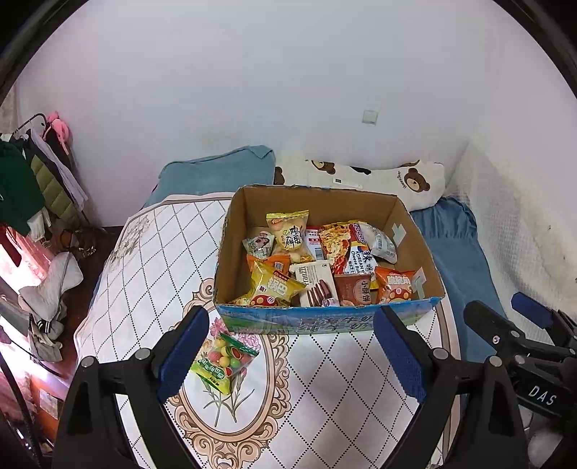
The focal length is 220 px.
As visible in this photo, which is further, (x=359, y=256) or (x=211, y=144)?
(x=211, y=144)

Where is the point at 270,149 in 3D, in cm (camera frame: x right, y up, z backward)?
(-11.2, 53.5, -116.8)

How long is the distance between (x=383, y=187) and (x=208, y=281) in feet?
3.39

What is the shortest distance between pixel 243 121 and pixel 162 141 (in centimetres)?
52.5

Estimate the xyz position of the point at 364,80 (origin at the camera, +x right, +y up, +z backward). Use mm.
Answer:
(374, 838, -856)

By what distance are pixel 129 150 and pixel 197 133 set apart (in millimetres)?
536

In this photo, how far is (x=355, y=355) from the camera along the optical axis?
12.53 inches

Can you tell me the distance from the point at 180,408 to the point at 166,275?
0.25 m

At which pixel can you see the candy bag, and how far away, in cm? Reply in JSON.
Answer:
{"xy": [224, 360], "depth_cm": 29.7}

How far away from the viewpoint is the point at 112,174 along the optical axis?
119.9 centimetres

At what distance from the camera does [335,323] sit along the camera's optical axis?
0.30 metres

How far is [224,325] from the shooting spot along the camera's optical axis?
0.35 m

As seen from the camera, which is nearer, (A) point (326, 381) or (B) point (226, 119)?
(A) point (326, 381)

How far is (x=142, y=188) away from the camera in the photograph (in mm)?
1315

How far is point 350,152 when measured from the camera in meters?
1.17

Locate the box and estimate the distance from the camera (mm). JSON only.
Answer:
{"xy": [325, 319], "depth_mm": 285}

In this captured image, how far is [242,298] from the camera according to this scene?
0.31m

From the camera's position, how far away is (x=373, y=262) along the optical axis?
15.49 inches

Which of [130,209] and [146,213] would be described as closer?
[146,213]
